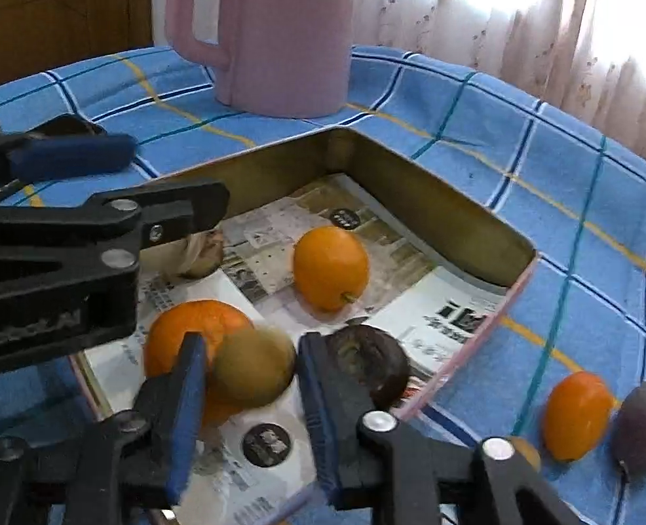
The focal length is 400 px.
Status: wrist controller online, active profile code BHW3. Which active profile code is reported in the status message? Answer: The active profile code is BHW3.
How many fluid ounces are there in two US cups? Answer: There are 16 US fluid ounces in two US cups.
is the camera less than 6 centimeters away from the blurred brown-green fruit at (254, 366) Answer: no
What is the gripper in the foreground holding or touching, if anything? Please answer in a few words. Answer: A round, brownish-green fruit.
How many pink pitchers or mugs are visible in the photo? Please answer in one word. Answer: One
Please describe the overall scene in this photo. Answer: A black gripper with blue-padded jaws reaches into a shallow tray lined with printed paper and containing several fruits. The tray rests on a blue plaid cloth, with more fruit lying to its right. A pink vessel with a handle stands behind the tray, and a light patterned curtain hangs in the background.
